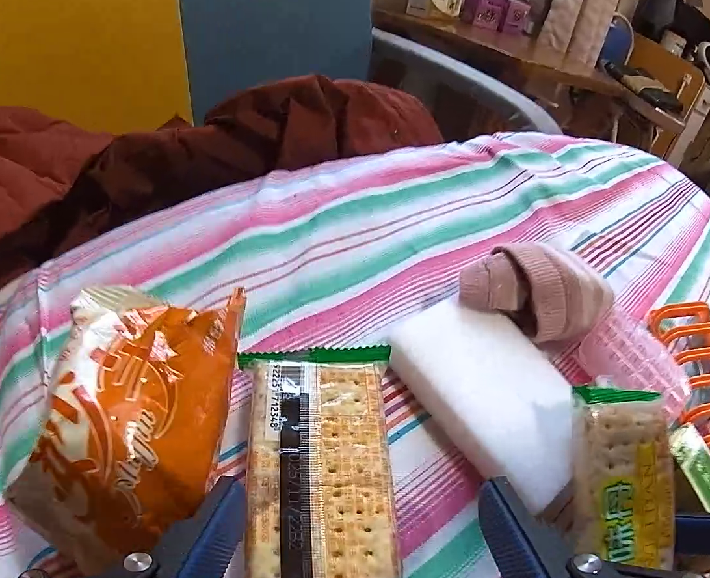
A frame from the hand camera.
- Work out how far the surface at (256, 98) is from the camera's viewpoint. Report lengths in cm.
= 29.1
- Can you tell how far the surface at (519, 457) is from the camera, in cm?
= 12.9
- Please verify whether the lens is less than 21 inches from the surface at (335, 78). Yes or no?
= no
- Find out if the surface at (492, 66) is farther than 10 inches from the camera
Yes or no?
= yes
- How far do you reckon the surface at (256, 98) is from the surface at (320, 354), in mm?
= 239
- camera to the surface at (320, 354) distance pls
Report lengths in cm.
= 15.0
